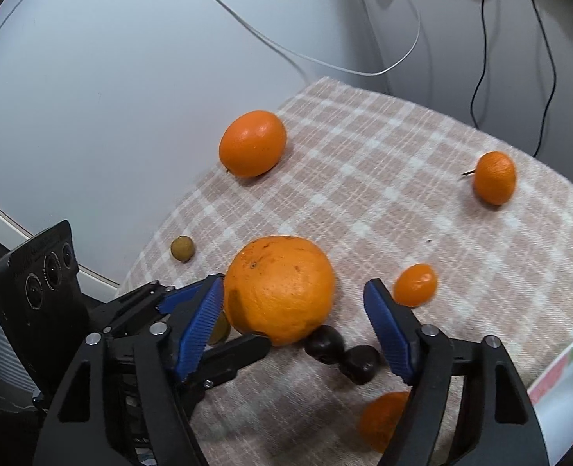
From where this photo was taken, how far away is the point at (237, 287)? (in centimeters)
Approx. 13.1 cm.

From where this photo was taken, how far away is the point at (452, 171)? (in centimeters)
Approx. 15.5 cm.

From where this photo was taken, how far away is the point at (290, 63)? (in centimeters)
Approx. 28.4 cm.

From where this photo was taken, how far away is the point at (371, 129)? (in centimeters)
Approx. 21.5 cm.

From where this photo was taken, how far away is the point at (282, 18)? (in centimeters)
Approx. 23.1 cm.

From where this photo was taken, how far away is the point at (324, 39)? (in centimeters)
Approx. 28.4 cm.

